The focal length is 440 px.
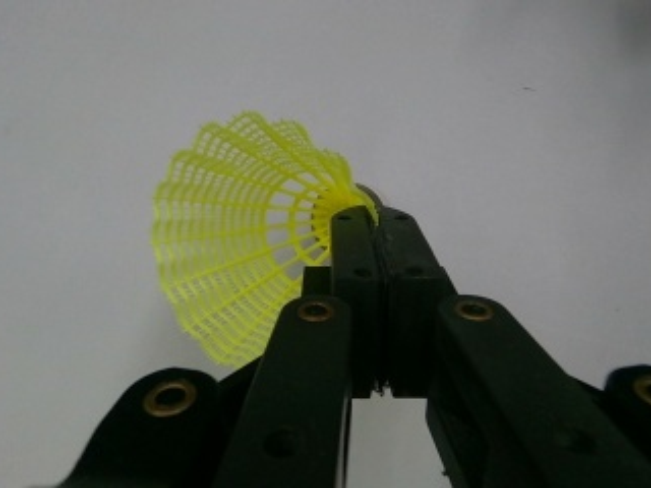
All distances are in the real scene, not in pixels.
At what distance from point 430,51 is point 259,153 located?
130 millimetres

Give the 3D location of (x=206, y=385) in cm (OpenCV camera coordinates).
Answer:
(-1.7, 2.0, 6.4)

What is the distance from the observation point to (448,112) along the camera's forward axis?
0.203 metres

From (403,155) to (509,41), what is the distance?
3.81 inches

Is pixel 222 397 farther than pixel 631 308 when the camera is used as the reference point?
No

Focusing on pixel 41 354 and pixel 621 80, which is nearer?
pixel 41 354

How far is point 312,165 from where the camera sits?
15.1 cm

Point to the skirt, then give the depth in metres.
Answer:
(234, 245), 0.153 metres

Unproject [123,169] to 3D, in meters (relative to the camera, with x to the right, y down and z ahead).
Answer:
(-0.091, -0.033, 0.200)

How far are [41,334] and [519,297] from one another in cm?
17.3

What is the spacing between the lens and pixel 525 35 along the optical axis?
22.7 centimetres

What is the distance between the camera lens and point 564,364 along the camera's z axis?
0.142 metres

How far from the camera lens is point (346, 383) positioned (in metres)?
0.062

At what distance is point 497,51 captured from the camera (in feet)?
0.727

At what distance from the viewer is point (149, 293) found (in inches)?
6.59

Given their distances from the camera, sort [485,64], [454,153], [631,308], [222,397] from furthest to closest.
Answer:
[485,64] → [454,153] → [631,308] → [222,397]

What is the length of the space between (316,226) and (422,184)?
56 millimetres

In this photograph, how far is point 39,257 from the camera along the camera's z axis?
0.180 metres
